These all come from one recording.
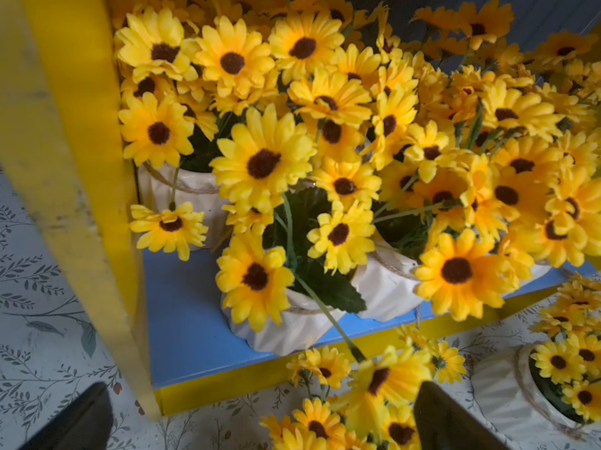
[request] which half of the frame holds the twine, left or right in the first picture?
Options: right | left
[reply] right
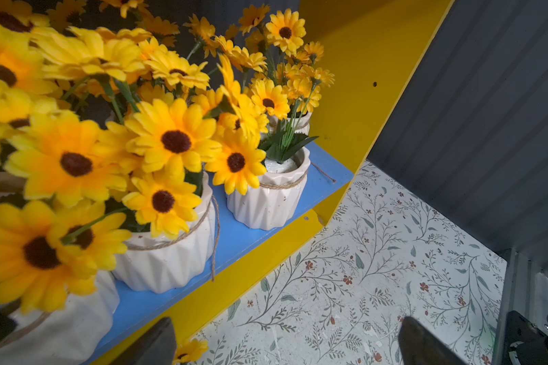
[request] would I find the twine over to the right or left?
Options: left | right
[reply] left
